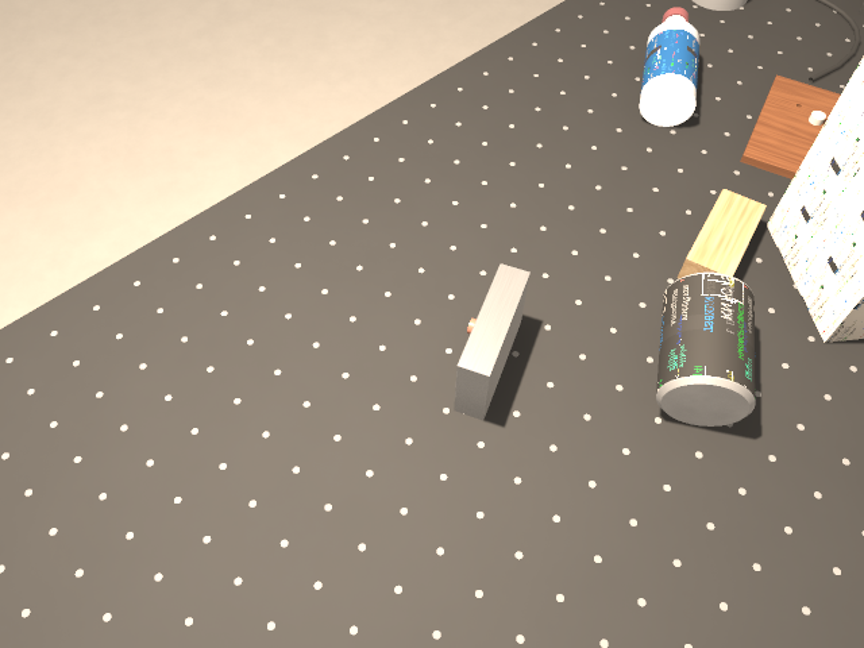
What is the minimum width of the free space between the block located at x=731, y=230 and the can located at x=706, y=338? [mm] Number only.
31
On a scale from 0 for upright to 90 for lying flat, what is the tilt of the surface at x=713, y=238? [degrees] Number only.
90
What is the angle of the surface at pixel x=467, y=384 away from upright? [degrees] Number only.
0
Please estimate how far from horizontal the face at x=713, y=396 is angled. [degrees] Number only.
90
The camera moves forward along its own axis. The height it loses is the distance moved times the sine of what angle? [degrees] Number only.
56
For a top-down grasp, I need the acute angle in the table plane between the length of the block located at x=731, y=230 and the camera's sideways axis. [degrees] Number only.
59
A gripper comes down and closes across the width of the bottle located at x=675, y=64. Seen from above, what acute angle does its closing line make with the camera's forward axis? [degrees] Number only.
76
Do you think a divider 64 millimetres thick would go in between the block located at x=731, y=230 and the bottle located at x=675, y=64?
yes
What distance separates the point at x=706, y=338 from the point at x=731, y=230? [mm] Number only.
167
